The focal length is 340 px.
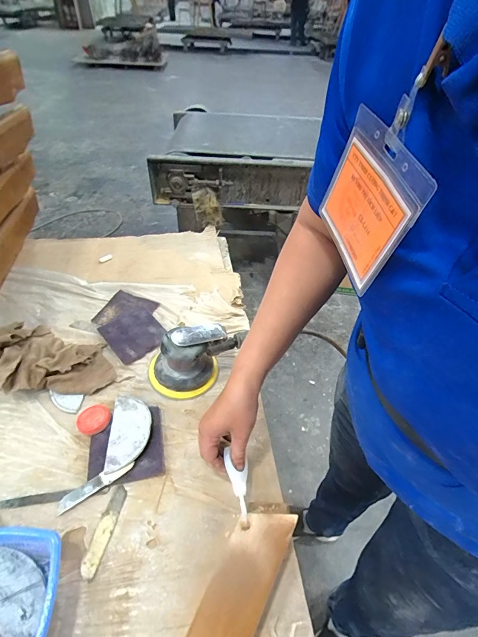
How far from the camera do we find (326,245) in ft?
1.34

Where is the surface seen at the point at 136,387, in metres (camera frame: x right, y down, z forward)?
(-0.172, 0.115, 0.562)

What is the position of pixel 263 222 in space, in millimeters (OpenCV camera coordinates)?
(158, -617, 2169)

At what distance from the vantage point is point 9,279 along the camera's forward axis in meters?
0.75

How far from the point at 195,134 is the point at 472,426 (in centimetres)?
166.0

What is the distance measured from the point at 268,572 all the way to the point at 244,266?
1.76m

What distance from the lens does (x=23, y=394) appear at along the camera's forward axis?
536mm

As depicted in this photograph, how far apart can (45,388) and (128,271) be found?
33.2 centimetres

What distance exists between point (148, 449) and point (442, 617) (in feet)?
1.50

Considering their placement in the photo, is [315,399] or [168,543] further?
[315,399]

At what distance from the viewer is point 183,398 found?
0.55 metres

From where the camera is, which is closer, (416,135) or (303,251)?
(416,135)

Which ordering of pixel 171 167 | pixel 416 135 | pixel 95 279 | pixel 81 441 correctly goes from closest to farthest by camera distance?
pixel 416 135 < pixel 81 441 < pixel 95 279 < pixel 171 167

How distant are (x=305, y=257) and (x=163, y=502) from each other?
364mm

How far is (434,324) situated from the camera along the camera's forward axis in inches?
7.96

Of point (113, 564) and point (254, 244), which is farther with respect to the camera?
point (254, 244)

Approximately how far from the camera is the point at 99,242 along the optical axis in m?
0.85

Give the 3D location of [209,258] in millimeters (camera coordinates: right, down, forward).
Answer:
(-73, -149, 837)

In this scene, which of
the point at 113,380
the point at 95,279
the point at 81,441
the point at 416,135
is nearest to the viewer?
the point at 416,135

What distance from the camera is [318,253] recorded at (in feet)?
1.34

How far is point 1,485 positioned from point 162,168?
122.9 cm

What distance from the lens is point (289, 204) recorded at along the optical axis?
150.0 centimetres

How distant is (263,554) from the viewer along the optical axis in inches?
15.20
